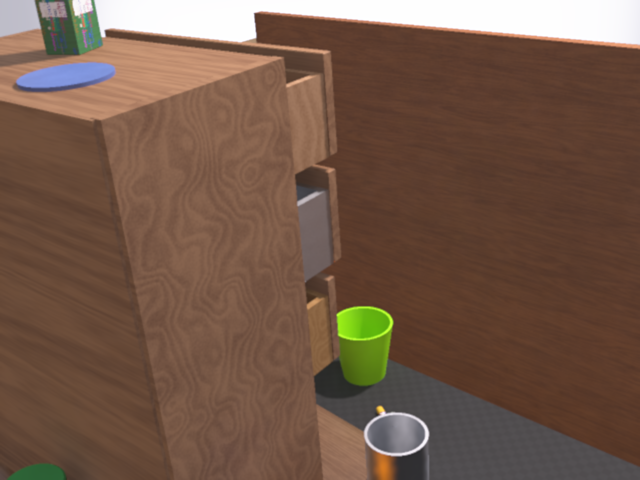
Tell me how far into the scene the cup at (364, 353) sits, measured from the camera.
A) 2126 millimeters B) 1086 millimeters
Answer: B)
Check whether the mug at (397, 440) lies at a greater depth than the coaster at (66, 77).
A) Yes B) No
Answer: A)
Pick the farther one: the surface at (375, 338) or the surface at (473, 390).
A) the surface at (473, 390) B) the surface at (375, 338)
Answer: A)
i need the depth for the surface at (141, 301)
A) 1057 millimeters B) 1725 millimeters C) 2814 millimeters D) 648 millimeters
Answer: D)
Is the surface at (294, 425) or the surface at (327, 443) the nearer one?
A) the surface at (327, 443) B) the surface at (294, 425)
Answer: B)
Figure out whether the surface at (412, 445) or the surface at (68, 69) is nearer the camera.
A) the surface at (68, 69) B) the surface at (412, 445)
Answer: A)
